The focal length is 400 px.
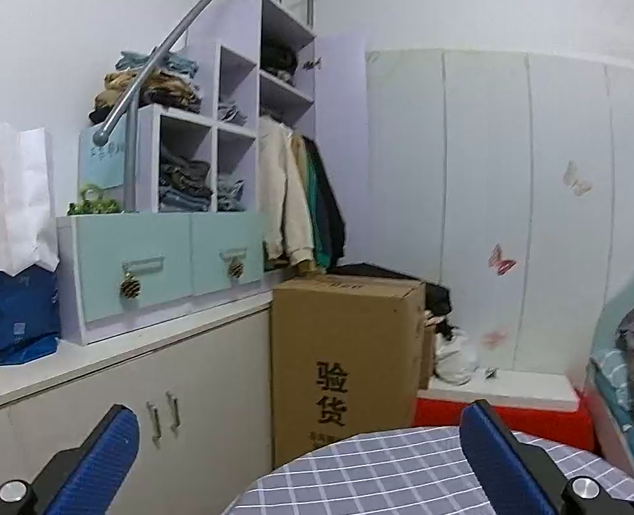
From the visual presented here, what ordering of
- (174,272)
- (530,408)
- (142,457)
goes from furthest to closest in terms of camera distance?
1. (530,408)
2. (174,272)
3. (142,457)

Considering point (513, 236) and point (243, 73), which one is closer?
point (243, 73)

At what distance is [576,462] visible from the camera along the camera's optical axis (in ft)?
1.49

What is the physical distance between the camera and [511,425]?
132.4 cm

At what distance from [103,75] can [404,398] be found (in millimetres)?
1464

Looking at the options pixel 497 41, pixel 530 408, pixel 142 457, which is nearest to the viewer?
pixel 142 457

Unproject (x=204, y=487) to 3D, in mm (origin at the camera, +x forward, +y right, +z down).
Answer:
(1009, -329, 673)

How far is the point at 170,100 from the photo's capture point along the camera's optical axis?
1042 millimetres

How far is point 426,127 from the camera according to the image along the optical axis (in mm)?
1754

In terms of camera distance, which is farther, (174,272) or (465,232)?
(465,232)

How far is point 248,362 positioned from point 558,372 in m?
1.40

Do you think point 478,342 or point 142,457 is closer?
point 142,457

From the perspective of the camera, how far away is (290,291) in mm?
1257

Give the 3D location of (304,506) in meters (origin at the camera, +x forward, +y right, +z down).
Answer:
(0.415, -0.012, 0.297)

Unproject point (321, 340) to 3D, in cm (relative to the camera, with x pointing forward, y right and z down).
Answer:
(122.8, 1.4, 25.5)

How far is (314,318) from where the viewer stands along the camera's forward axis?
123.1cm

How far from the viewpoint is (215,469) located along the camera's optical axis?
3.490 feet

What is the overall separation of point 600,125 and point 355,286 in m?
1.37

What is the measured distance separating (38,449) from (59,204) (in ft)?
2.57

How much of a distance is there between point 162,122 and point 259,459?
115.8 cm

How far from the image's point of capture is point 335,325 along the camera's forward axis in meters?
1.21

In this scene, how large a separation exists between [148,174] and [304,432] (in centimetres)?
96.2

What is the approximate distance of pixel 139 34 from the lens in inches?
49.26
